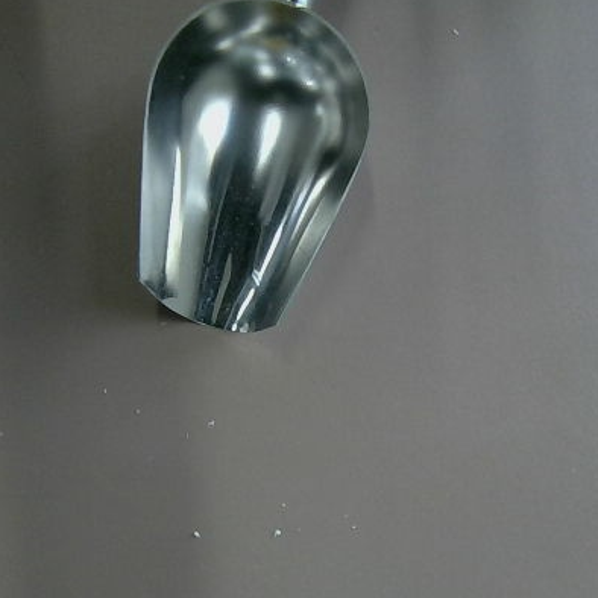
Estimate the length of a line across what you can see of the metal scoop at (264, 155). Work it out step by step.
True size: about 9.4 cm
Edge pixels: (143, 149), (359, 160)
Apparent size = sqrt((359 - 143)^2 + (160 - 149)^2) = 216 px
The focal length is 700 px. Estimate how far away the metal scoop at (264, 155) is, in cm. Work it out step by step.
Distance = focal length * true size / apparent size = 700 * 9.4 / 216 = 30.5 cm
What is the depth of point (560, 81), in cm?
35.0
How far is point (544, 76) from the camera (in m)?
0.350
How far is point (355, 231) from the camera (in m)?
0.347
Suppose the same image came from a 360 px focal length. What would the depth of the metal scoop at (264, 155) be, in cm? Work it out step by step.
Distance = focal length * true size / apparent size = 360 * 9.4 / 216 = 15.7 cm
